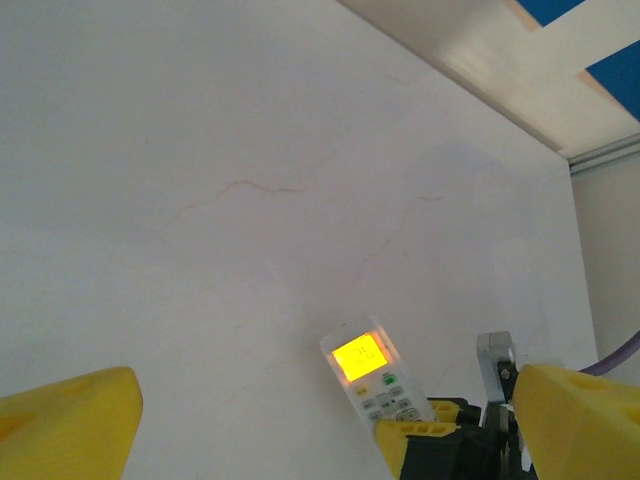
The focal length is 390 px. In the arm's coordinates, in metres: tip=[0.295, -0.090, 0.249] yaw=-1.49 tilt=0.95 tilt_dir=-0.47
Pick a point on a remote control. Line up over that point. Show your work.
Remote control: at (370, 376)
Where the gripper would land: (131, 377)
Gap right in the image ≈ 0.164 m
Gap up in the image ≈ -0.001 m
Image right, in the arm's axes = (cos(yaw), sin(yaw)) = (cos(-1.49), sin(-1.49)) = (0.081, -0.997)
Image up, in the arm's axes = (-sin(yaw), cos(yaw)) = (0.997, 0.081)
Move = gap right × image right + gap up × image up = 0.164 × (0.081, -0.997) + (-0.001) × (0.997, 0.081) = (0.012, -0.164) m
Goal = tip + move = (0.295, -0.090) + (0.012, -0.164) = (0.307, -0.254) m
Distance to move = √(0.012² + (-0.164)²) = 0.164 m
Already lined up (within 0.02 m)? 0.164 ≥ 0.02, so no
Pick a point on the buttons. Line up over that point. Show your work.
Buttons: at (392, 398)
Where the gripper would land: (131, 377)
Gap right in the image ≈ 0.178 m
Gap up in the image ≈ -0.017 m
Image right, in the arm's axes = (cos(yaw), sin(yaw)) = (cos(-1.49), sin(-1.49)) = (0.081, -0.997)
Image up, in the arm's axes = (-sin(yaw), cos(yaw)) = (0.997, 0.081)
Move = gap right × image right + gap up × image up = 0.178 × (0.081, -0.997) + (-0.017) × (0.997, 0.081) = (-0.003, -0.179) m
Goal = tip + move = (0.295, -0.090) + (-0.003, -0.179) = (0.292, -0.269) m
Distance to move = √((-0.003)² + (-0.179)²) = 0.179 m
Already lined up (within 0.02 m)? 0.179 ≥ 0.02, so no
